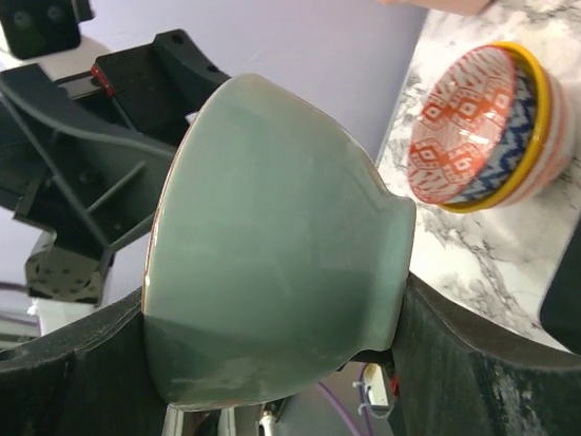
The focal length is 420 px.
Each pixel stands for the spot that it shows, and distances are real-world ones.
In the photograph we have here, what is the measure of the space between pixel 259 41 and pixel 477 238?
1.360 feet

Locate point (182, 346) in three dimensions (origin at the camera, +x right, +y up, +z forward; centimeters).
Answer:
(-2.6, -3.2, 10.2)

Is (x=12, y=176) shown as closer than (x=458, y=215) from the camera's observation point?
Yes

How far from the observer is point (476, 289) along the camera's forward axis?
0.37 meters

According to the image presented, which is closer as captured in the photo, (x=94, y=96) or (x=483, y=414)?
(x=483, y=414)

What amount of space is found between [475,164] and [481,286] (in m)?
0.12

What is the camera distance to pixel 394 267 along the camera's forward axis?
11.4 centimetres

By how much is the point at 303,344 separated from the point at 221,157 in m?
0.05

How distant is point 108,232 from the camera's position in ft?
0.69

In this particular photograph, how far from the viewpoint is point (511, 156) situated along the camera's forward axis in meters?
0.25

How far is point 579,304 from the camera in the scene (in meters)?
0.22

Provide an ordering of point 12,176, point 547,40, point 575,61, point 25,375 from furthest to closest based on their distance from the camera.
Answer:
point 547,40
point 575,61
point 12,176
point 25,375

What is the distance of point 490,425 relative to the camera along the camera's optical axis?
0.216 feet

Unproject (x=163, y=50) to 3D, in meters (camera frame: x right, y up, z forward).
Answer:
(-0.075, 0.100, 0.249)

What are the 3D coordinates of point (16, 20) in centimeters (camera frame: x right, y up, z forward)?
(-14.0, 10.1, 21.5)

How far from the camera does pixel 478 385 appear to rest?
0.07 m

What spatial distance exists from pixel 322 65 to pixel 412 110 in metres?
0.17

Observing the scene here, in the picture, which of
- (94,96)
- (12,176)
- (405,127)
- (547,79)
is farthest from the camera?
(405,127)

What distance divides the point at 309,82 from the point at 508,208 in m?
0.38

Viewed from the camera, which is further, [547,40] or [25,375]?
[547,40]

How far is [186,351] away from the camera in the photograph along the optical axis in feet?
0.34

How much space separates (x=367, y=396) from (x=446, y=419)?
18.84 inches

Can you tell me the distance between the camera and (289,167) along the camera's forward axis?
108 millimetres
